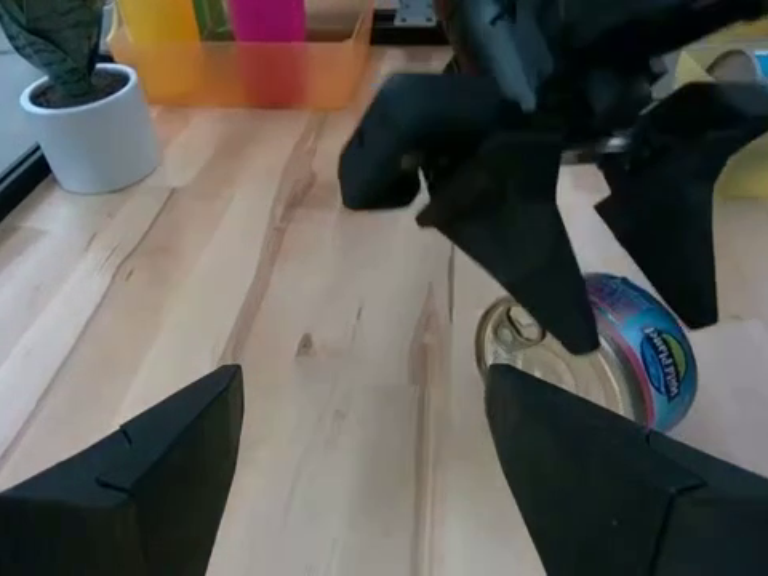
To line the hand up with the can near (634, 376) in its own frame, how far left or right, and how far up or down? Right 107 millimeters, down 40 millimeters
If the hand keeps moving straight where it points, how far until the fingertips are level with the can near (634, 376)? 75 millimeters
